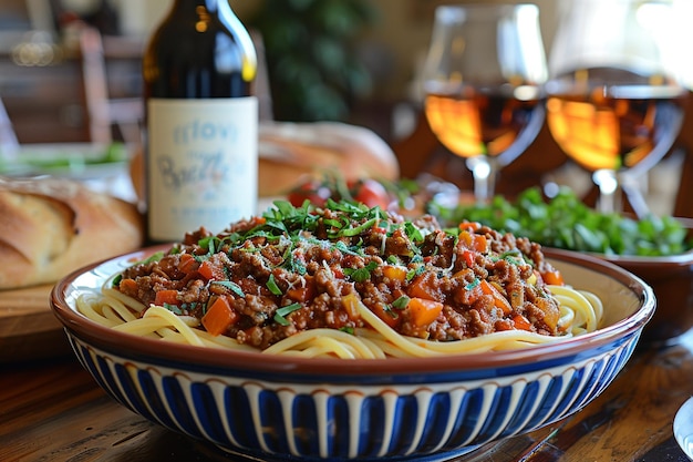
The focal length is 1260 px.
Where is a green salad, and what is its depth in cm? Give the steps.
Location: (572, 225)
Endpoints: (428, 205), (690, 243)
Span in pixels = √((690 - 428)² + (243 - 205)²) = 265 px
Real span ≈ 17.2 cm
Distance from the camera = focal length × real span / span in pixels = 1260 × 17.2 / 265 = 81.8 cm
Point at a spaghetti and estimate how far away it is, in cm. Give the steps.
Location: (348, 287)
Endpoints: (82, 296), (600, 305)
Span in pixels = √((600 - 82)² + (305 - 296)²) = 518 px
Real span ≈ 26.3 cm
Distance from the camera = focal length × real span / span in pixels = 1260 × 26.3 / 518 = 64.0 cm
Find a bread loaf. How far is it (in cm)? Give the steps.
Location: (320, 154)
Endpoints: (259, 156), (393, 152)
Span in pixels = √((393 - 259)² + (156 - 152)²) = 134 px
Real span ≈ 13.2 cm
Distance from the camera = focal length × real span / span in pixels = 1260 × 13.2 / 134 = 124.1 cm
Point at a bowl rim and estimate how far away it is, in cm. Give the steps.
Location: (355, 365)
Endpoints: (72, 334), (648, 320)
Span in pixels = √((648 - 72)² + (334 - 320)²) = 576 px
Real span ≈ 26.1 cm
Distance from the camera = focal length × real span / span in pixels = 1260 × 26.1 / 576 = 57.1 cm
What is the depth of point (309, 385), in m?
0.560
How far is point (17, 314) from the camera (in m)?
0.730
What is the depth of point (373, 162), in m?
1.272
